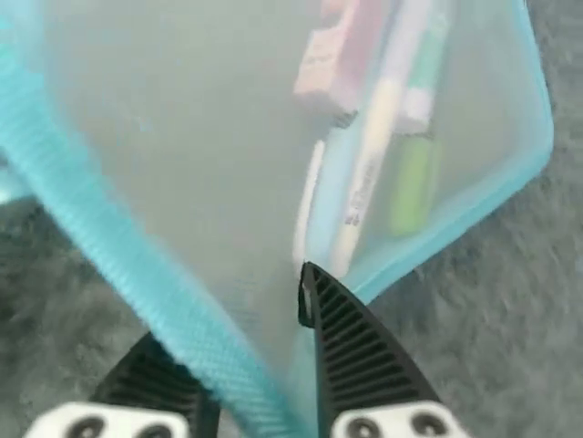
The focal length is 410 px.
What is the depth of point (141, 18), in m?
0.150
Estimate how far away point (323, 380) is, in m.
0.084
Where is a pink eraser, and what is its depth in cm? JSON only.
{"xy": [339, 54], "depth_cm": 17.0}
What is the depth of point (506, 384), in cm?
20.0
